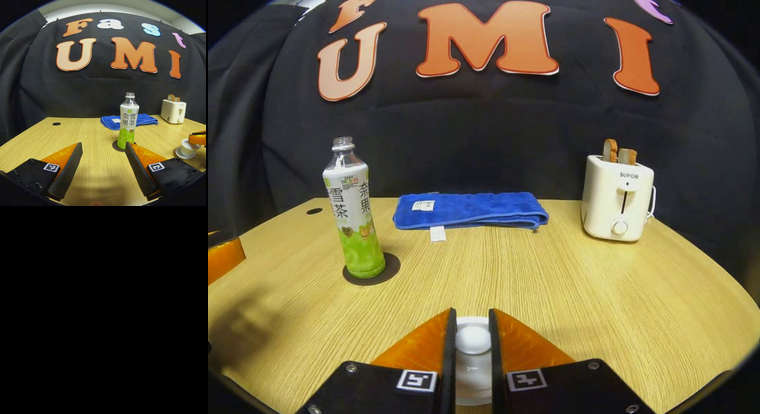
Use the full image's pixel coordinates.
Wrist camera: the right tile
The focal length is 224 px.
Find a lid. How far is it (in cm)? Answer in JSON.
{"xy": [472, 339], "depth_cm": 11.7}
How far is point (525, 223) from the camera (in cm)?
47.6
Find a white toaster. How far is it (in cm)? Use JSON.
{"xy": [616, 197], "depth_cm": 34.9}
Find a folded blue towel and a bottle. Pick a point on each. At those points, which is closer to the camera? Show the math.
Folded blue towel: at (468, 210), depth ≈ 52.4 cm
Bottle: at (354, 208), depth ≈ 26.7 cm
Compare the depths: 26.7 < 52.4
Closer to the camera: bottle
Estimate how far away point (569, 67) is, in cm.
42.2
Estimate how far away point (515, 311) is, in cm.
23.3
